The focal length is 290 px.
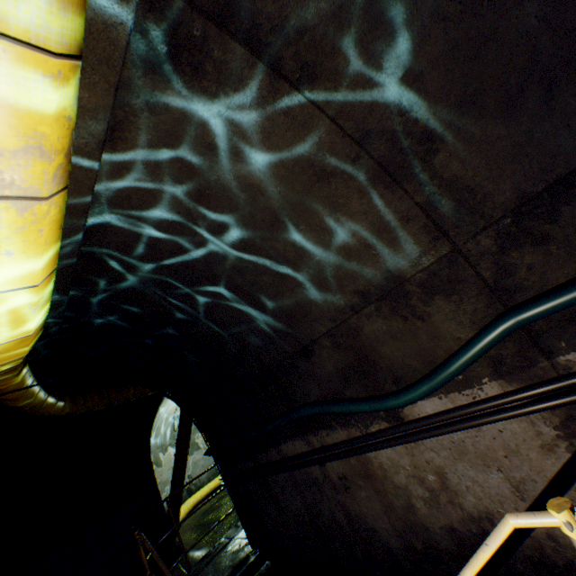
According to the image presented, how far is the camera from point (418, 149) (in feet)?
6.42

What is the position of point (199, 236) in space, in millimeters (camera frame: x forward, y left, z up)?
(2713, 835, 487)

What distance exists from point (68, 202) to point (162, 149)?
75cm

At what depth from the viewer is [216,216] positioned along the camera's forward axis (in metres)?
2.54

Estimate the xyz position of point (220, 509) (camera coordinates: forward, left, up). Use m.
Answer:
(11.38, 2.65, -8.77)

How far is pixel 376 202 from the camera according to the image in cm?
223

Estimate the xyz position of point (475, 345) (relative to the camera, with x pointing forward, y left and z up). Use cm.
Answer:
(208, -136, -41)

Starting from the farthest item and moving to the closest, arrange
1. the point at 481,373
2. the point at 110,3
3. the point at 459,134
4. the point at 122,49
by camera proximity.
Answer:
1. the point at 481,373
2. the point at 459,134
3. the point at 122,49
4. the point at 110,3

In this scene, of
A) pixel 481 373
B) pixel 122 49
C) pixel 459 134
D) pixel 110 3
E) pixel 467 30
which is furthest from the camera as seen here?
pixel 481 373

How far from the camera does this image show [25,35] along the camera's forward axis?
808 millimetres

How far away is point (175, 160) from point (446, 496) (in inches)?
140

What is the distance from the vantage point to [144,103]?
176 centimetres

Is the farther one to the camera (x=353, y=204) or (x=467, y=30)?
(x=353, y=204)

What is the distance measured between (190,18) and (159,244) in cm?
175

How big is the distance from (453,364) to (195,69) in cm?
264

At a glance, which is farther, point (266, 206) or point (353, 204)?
point (266, 206)

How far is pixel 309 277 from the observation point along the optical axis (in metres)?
2.82

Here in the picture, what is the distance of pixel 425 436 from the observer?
2471 mm

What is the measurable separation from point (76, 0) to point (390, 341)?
8.93ft

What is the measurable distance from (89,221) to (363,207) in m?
2.23

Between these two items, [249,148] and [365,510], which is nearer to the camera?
[249,148]

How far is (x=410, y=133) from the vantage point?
192cm

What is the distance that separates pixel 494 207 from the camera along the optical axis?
194 centimetres
